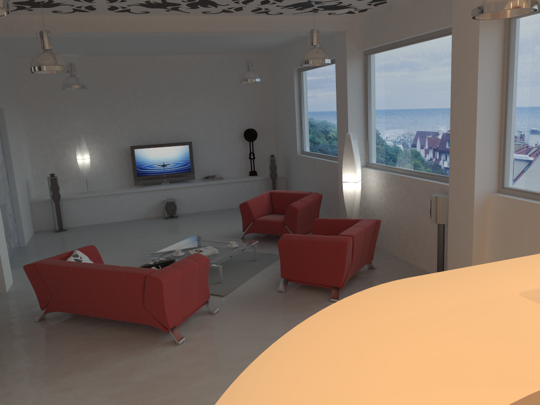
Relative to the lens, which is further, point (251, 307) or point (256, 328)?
point (251, 307)

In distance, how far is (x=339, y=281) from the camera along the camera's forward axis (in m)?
5.38

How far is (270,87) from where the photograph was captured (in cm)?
1127

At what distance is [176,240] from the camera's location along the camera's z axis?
327 inches

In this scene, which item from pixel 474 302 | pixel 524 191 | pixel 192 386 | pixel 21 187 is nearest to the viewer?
pixel 474 302

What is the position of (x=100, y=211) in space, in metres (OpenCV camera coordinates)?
(-3.62, 0.20, 9.97)

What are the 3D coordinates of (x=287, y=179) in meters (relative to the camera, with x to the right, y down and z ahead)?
(0.41, -0.55, 10.96)

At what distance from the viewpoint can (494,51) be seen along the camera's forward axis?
4.65 meters

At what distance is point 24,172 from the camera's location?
30.4 feet

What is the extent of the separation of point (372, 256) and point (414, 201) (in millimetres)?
922

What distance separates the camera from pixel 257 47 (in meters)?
9.98

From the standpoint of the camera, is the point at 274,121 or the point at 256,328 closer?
the point at 256,328

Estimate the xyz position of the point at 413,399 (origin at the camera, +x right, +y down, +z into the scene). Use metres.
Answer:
(0.25, 0.34, 0.81)

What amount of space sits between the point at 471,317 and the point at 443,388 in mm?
246

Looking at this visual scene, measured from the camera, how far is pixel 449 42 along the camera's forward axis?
5.44 meters

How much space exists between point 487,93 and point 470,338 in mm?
4401

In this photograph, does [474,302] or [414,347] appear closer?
[414,347]

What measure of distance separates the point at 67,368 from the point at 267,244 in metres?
4.02

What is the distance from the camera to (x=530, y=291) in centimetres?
111

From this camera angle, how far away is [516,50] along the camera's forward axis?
15.0 feet

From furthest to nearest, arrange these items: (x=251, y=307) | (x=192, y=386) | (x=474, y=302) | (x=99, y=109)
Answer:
(x=99, y=109) > (x=251, y=307) > (x=192, y=386) > (x=474, y=302)

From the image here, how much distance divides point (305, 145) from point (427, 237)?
4.49m

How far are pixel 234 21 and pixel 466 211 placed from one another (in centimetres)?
401
